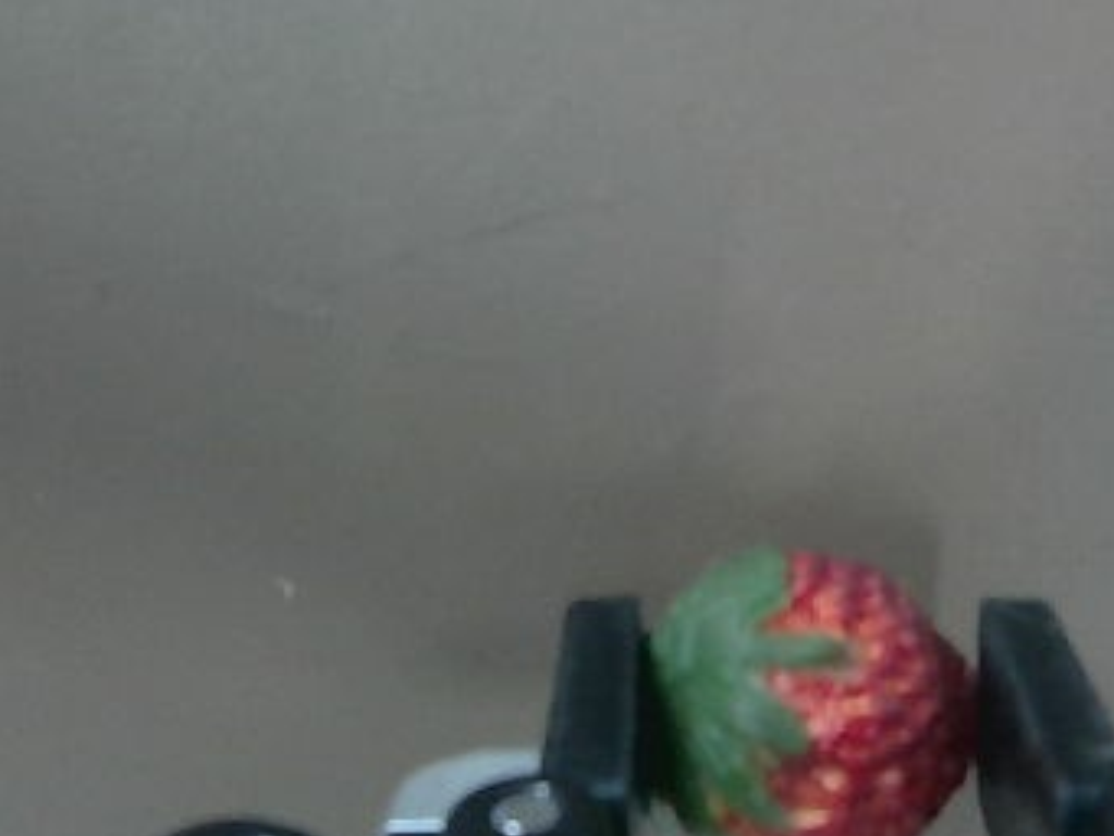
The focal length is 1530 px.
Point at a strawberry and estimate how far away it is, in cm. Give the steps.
Position in the image: (818, 703)
Endpoints: (681, 595), (916, 831)
Apparent size = √((916 - 681)² + (831 - 595)²) = 333 px
Actual size ≈ 3.0 cm
Distance from the camera = focal length × actual size / apparent size = 1530 × 3.0 / 333 = 13.8 cm
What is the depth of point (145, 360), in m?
0.151
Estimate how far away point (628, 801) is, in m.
0.117
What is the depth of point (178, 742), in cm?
16.4
